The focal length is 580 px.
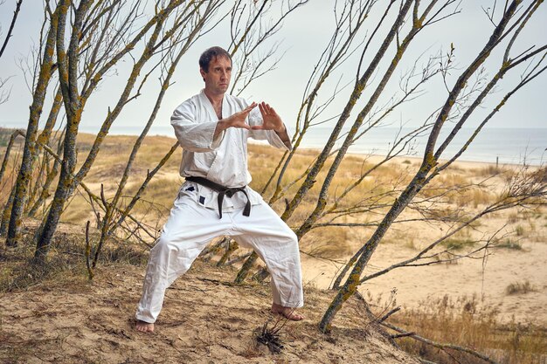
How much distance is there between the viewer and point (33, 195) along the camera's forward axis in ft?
21.0

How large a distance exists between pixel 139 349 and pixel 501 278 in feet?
24.5

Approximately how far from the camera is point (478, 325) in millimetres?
6773

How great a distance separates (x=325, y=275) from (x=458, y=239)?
354 cm

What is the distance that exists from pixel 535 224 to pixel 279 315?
399 inches

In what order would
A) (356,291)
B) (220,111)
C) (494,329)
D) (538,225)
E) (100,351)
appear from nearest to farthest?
(100,351), (220,111), (356,291), (494,329), (538,225)

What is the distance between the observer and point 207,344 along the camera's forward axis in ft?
10.4

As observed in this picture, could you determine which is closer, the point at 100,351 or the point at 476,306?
the point at 100,351

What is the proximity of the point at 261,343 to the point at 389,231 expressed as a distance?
9113 mm

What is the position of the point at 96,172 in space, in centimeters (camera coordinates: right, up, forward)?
(-573, 31, 1862)

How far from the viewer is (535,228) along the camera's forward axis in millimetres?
11719

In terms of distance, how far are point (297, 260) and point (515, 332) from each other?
4.25 meters

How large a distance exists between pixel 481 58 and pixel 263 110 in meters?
1.22

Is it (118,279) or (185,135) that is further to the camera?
(118,279)

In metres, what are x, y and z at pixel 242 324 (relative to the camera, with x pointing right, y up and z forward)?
(-0.19, -0.87, 3.50)

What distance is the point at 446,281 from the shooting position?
9141 mm

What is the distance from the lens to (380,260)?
404 inches

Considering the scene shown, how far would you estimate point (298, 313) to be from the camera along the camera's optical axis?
13.1ft

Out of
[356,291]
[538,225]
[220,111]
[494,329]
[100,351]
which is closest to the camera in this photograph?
[100,351]

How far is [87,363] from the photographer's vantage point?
111 inches

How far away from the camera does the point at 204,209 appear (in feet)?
10.8

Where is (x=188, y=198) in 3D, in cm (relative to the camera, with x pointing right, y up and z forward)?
(-49, -10, 330)

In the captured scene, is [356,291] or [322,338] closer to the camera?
[322,338]
